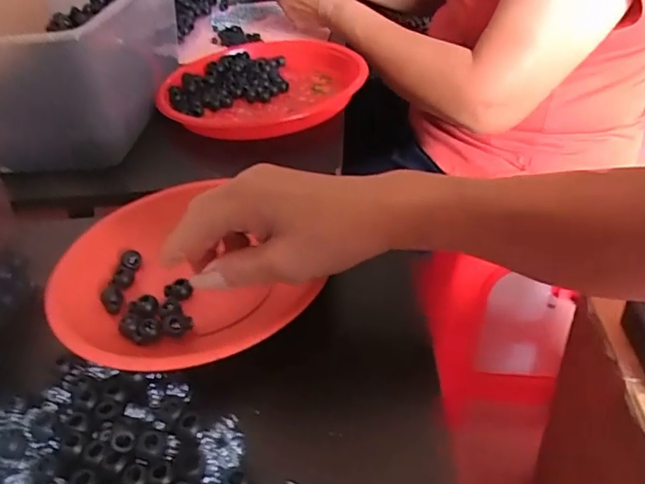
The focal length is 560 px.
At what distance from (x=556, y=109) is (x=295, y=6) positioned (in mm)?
381

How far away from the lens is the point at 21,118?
1.800 ft

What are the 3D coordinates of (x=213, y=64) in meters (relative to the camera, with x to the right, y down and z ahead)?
(-0.139, -0.227, 0.718)

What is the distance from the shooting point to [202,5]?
988 mm

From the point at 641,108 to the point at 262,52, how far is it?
51.7 cm

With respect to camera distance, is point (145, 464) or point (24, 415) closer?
point (145, 464)

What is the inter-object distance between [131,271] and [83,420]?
0.131m

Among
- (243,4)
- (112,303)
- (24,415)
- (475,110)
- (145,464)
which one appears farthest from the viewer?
(243,4)

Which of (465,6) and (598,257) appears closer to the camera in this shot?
(598,257)

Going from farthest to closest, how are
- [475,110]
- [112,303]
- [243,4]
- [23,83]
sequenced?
[243,4], [475,110], [23,83], [112,303]

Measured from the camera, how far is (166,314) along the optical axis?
1.229ft

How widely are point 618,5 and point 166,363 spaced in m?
0.599

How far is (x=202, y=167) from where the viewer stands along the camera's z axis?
61.6cm

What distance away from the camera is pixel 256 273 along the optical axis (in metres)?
0.309

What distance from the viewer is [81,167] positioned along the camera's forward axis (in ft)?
1.960

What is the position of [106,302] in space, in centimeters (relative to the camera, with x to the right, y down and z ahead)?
(-15.1, 4.2, 39.4)

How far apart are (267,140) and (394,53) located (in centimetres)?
21.3

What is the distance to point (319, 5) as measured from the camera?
756 mm

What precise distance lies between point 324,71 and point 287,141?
0.160 meters

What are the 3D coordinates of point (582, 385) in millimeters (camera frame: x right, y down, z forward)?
(345, 191, 745)

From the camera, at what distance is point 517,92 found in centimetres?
64.0

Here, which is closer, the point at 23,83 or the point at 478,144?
the point at 23,83

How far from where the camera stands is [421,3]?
106.0 cm
